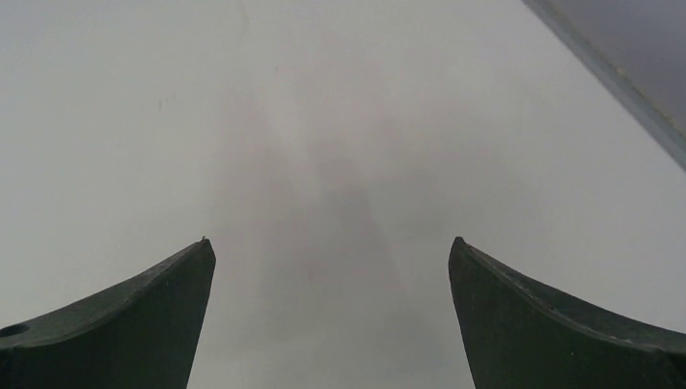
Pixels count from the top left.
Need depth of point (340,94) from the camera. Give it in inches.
12.4 inches
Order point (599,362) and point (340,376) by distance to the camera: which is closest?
point (599,362)
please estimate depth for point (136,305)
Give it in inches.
3.5 inches
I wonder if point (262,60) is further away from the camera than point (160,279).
yes
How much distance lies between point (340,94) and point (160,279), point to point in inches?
9.3 inches
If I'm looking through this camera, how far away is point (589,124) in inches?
11.1 inches
